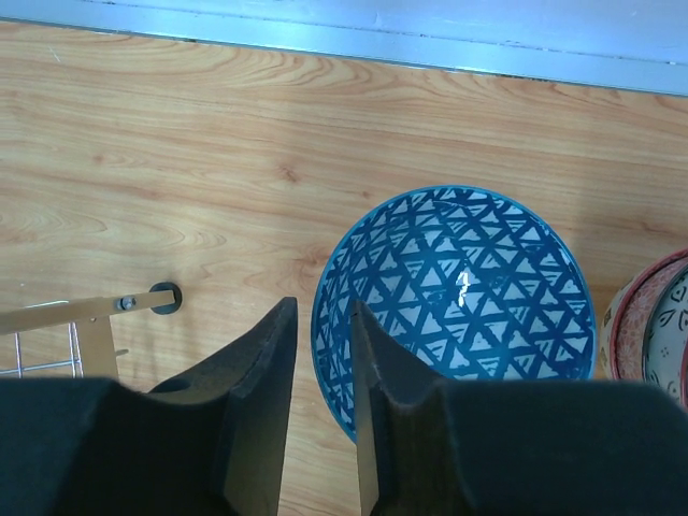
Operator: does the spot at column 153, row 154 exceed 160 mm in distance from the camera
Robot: yes
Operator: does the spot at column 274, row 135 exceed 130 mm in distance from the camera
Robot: yes
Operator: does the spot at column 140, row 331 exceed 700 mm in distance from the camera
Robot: no
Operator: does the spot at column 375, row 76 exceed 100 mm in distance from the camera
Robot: yes
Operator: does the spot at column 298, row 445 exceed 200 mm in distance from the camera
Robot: yes
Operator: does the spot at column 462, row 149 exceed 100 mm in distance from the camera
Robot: yes
